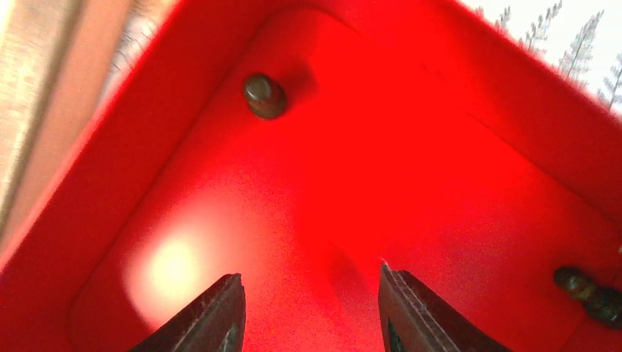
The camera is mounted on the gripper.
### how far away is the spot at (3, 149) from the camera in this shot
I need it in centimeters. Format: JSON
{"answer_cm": 11.0}

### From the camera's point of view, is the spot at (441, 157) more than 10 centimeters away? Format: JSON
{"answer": true}

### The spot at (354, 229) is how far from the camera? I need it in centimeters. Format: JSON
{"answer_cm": 13.3}

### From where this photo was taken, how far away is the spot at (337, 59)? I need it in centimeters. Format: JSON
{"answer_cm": 13.0}

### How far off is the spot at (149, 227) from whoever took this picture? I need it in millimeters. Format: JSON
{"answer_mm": 134}

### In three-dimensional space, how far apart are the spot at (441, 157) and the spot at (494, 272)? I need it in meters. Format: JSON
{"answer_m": 0.054}

